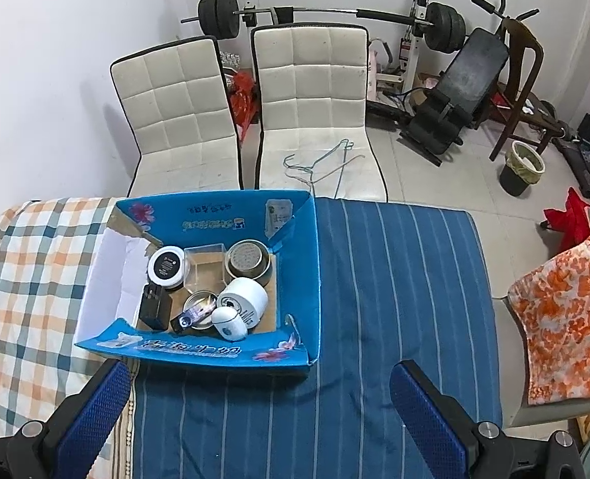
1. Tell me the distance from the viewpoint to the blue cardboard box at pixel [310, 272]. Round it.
41 centimetres, roughly.
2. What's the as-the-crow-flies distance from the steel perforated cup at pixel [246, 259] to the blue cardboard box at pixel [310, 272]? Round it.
Around 10 centimetres.
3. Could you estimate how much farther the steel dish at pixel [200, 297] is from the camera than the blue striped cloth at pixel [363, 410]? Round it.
7 centimetres behind.
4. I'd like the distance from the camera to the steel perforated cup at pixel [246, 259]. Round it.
45 centimetres.
